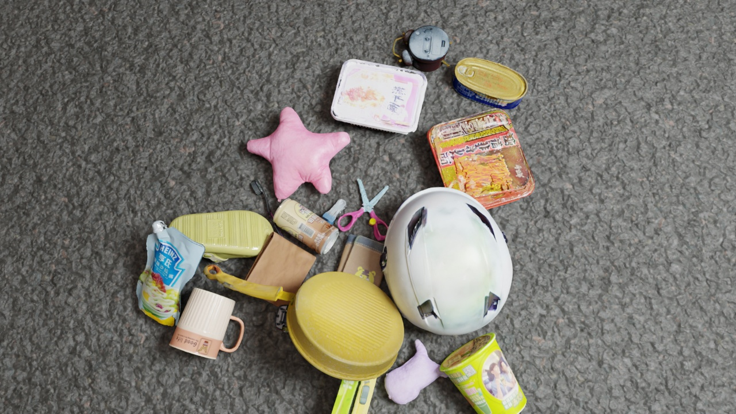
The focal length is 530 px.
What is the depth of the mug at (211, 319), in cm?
93.9
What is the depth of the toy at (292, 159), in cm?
102.4
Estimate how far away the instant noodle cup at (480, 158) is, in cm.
100.6
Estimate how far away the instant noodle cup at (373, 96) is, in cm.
105.8
